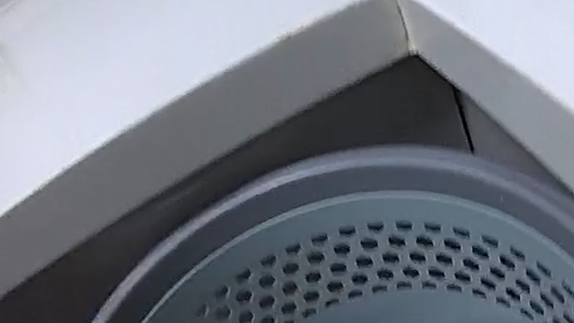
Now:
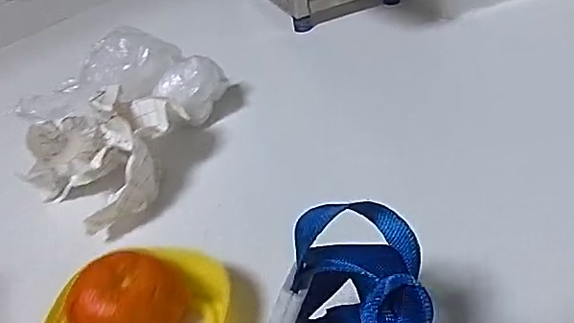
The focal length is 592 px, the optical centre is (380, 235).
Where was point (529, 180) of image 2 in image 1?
out of view
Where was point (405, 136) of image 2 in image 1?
out of view
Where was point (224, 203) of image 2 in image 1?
out of view
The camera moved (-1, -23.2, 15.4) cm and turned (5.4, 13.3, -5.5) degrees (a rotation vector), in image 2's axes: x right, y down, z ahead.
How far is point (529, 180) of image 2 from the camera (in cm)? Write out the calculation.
Same point in image 1: out of view, so can't triangulate
Depth ≈ 25.0 cm
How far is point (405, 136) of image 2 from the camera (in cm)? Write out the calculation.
Same point in image 1: out of view, so can't triangulate
Depth ≈ 28.0 cm
